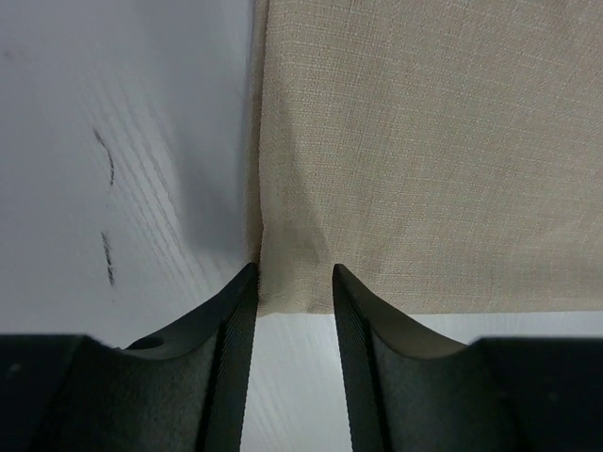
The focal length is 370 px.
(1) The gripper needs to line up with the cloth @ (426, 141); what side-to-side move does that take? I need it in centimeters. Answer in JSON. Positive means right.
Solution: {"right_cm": 5.3}
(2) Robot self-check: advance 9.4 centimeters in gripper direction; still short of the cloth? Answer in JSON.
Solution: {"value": false}
